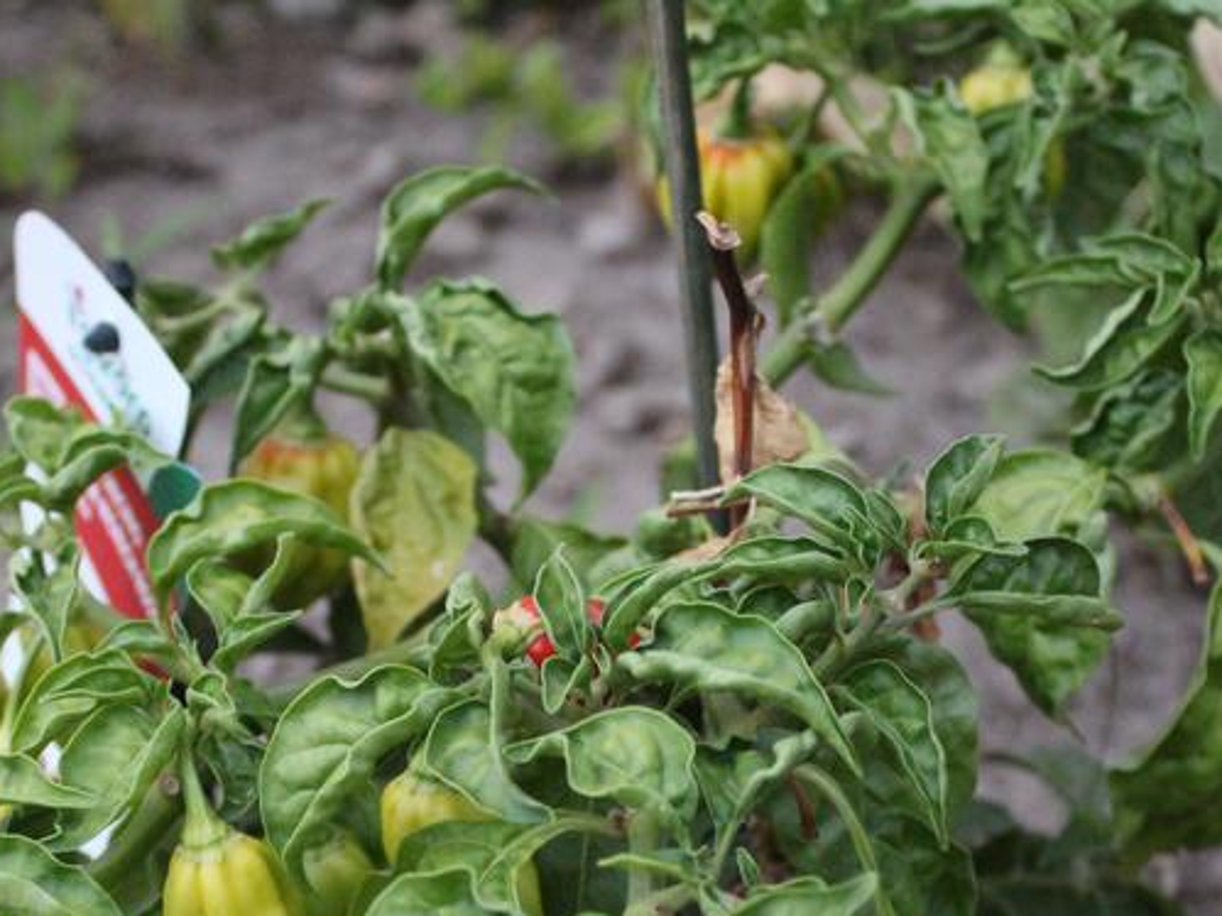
Could you check if the green stem at pixel [853, 280] is closer to the camera than 500 millimeters?
A. No
B. Yes
A
Say whether the spot at [1027, 885] sits closer to the lens than the spot at [1059, 542] does.
A. Yes
B. No
B
Report the depth value at the spot at [419, 520].
A. 3700 millimeters
B. 7325 millimeters
C. 1869 millimeters
D. 944 millimeters
D
i need the depth for the spot at [691, 880]
A. 2870 millimeters
B. 1514 millimeters
C. 798 millimeters
D. 421 millimeters
C
